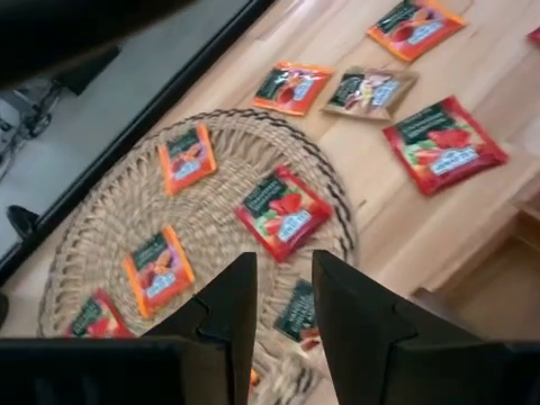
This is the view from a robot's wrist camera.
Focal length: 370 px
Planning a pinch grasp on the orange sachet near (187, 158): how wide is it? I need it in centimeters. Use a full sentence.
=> The breadth of the orange sachet near (187, 158) is about 6.4 centimeters.
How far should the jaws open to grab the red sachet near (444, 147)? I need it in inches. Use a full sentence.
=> The real-world width of the red sachet near (444, 147) is close to 2.5 inches.
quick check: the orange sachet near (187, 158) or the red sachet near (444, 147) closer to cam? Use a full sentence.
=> When the orange sachet near (187, 158) and the red sachet near (444, 147) are compared by distance to the camera, the closer is the red sachet.
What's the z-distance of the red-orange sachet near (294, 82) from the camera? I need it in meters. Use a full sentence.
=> The red-orange sachet near (294, 82) lies at roughly 0.401 meters from the camera.
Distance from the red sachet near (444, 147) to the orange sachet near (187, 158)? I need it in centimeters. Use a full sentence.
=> From the orange sachet near (187, 158) to the red sachet near (444, 147) it is 26.0 centimeters.
